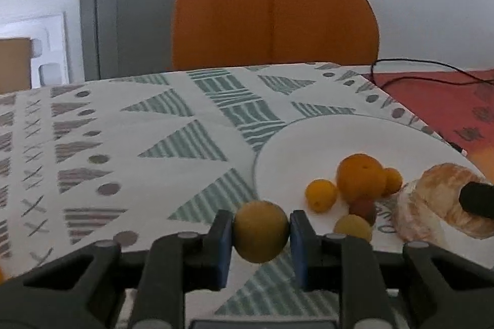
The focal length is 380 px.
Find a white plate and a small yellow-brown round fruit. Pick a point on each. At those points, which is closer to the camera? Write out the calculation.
White plate: at (307, 151), depth ≈ 31.9 cm
Small yellow-brown round fruit: at (260, 222), depth ≈ 13.1 cm
Comparison: 13.1 < 31.9
Closer to the camera: small yellow-brown round fruit
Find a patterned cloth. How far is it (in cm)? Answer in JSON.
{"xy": [26, 176], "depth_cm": 27.5}
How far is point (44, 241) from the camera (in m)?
0.227
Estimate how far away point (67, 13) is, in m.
1.389
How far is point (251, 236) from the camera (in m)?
0.130
